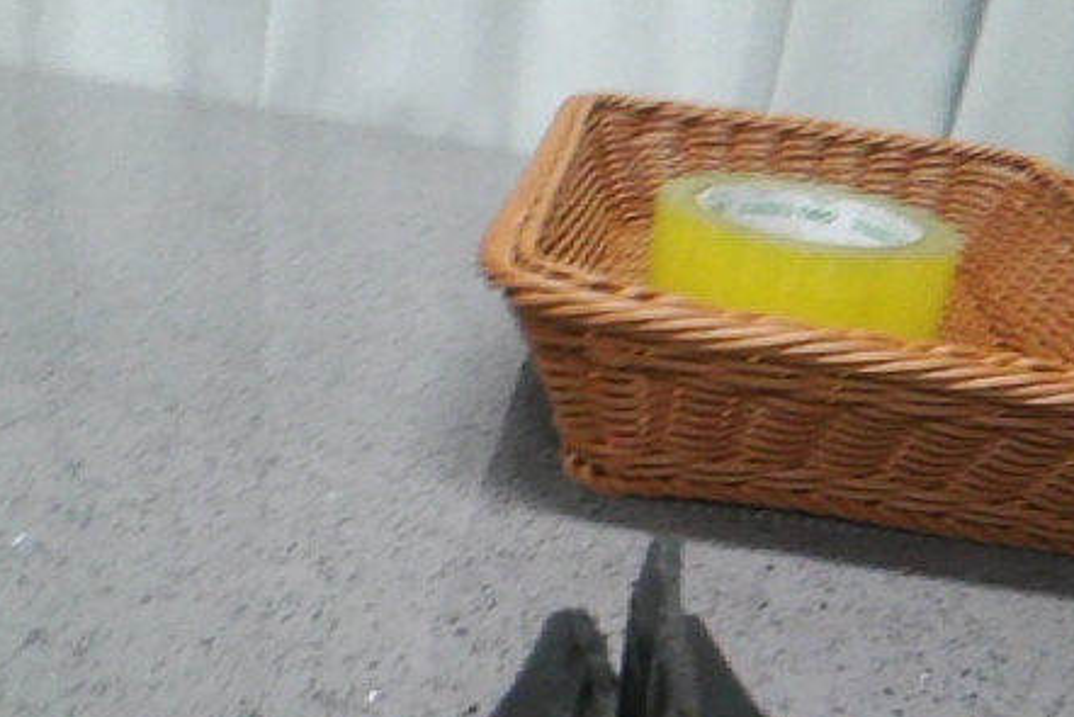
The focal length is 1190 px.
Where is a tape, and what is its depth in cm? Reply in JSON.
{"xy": [805, 256], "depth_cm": 38.4}
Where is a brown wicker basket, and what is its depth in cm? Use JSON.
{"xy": [902, 419], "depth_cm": 31.3}
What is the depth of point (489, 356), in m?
0.434
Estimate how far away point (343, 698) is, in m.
0.247
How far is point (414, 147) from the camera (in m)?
0.735
